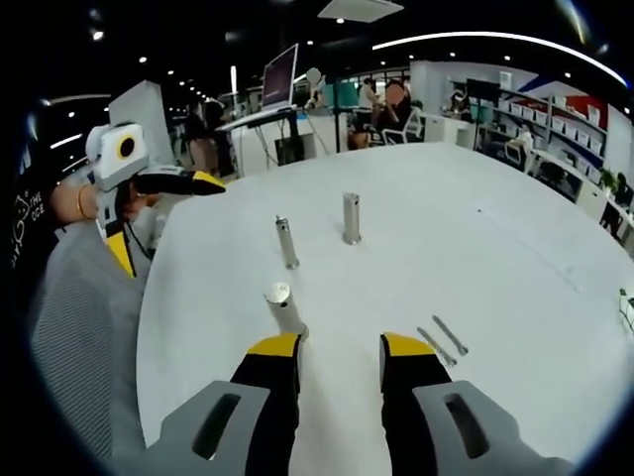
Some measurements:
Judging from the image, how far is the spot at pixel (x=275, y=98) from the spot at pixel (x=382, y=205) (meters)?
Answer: 0.630 m.
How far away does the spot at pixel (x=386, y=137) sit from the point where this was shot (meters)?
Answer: 2.096 m.
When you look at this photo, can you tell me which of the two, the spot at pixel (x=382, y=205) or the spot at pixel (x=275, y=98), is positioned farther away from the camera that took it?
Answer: The spot at pixel (x=275, y=98).
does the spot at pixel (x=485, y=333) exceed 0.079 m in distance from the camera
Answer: Yes.
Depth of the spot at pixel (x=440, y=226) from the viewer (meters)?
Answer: 0.296 m.
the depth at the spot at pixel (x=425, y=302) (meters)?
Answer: 0.194 m.
